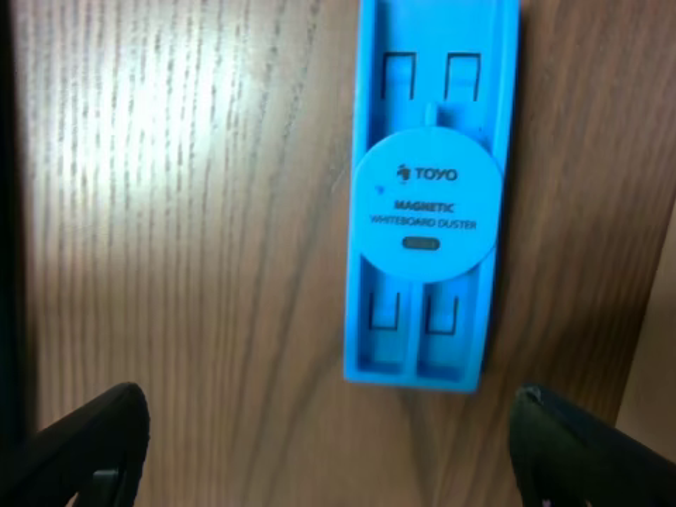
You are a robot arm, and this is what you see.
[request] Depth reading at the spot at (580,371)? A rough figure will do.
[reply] It's 7 inches away.
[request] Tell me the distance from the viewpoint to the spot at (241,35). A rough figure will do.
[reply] 7 inches, roughly.
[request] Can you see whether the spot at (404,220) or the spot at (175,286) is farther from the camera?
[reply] The spot at (175,286) lies farther out.
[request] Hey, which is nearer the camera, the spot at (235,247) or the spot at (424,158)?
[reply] The nearer one is the spot at (424,158).
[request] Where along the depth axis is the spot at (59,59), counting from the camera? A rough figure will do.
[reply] Somewhere near 7 inches.
